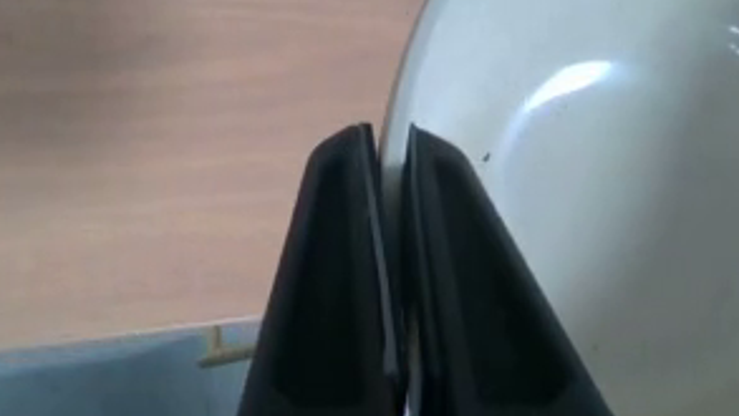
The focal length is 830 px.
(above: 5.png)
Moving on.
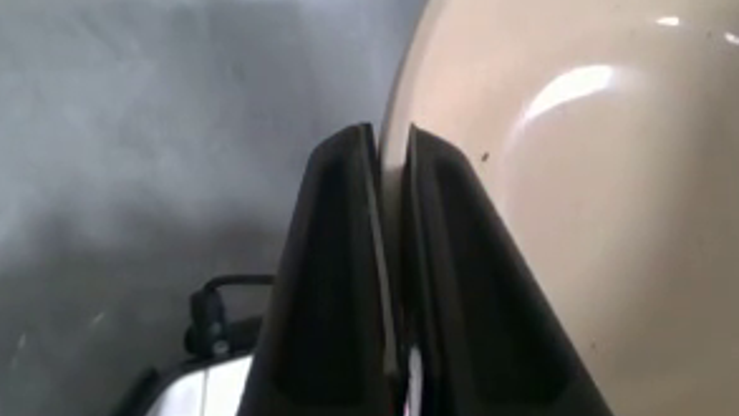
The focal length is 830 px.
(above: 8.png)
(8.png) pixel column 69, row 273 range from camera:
748 mm
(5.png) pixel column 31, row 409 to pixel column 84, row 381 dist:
70 mm
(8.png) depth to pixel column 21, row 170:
737 mm
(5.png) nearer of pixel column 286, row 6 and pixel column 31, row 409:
pixel column 286, row 6
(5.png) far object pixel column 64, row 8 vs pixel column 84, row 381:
pixel column 84, row 381
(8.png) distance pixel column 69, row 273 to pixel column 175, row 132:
171 mm
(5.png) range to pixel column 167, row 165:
316 mm
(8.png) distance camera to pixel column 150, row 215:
787 mm
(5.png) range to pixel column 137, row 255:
304 mm
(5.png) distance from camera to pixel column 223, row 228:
321 mm
